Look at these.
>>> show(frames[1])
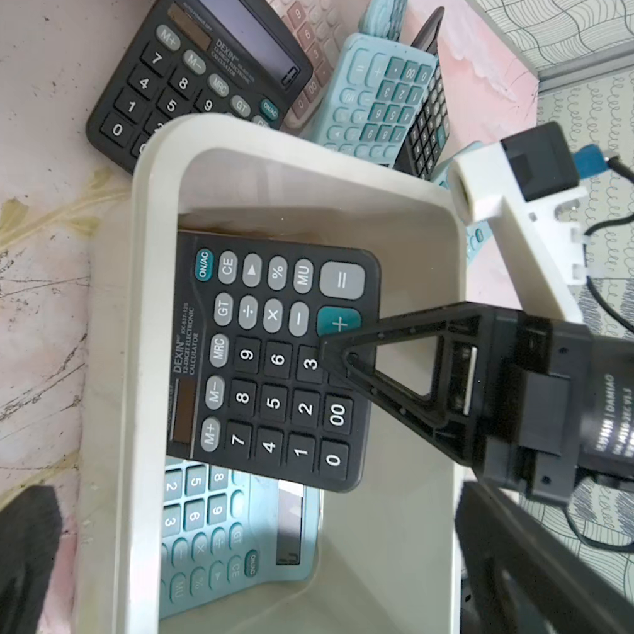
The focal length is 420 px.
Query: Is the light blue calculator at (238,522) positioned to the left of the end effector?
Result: yes
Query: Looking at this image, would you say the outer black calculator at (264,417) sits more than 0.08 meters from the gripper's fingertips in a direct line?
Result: yes
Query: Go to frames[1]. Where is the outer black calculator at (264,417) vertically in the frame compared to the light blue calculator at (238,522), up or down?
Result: up
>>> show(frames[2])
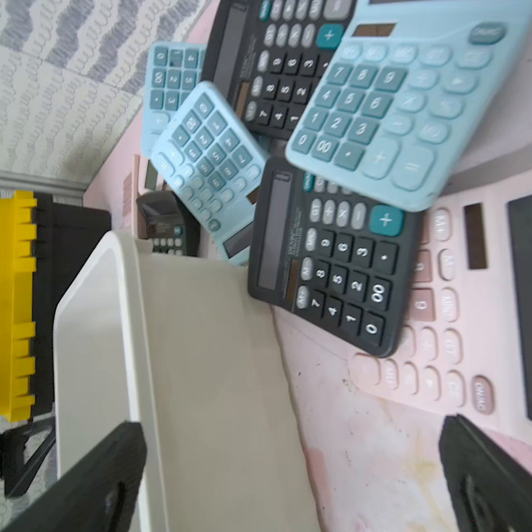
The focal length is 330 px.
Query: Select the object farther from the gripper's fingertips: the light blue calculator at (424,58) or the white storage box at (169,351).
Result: the light blue calculator
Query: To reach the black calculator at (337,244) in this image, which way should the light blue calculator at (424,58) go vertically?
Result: down
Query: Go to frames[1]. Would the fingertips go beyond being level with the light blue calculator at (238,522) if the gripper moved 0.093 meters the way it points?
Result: no
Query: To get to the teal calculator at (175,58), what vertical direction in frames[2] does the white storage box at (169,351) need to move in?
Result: up
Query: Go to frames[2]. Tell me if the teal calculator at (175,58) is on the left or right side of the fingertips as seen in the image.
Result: left
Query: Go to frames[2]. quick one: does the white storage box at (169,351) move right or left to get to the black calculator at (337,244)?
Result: right
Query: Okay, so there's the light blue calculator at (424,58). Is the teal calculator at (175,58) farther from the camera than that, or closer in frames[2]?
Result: farther
